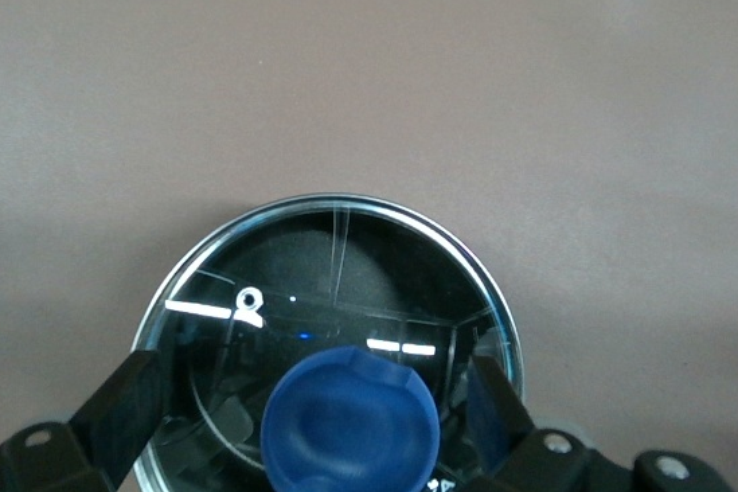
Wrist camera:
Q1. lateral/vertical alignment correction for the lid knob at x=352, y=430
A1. 0.5 in right, then 0.7 in down.

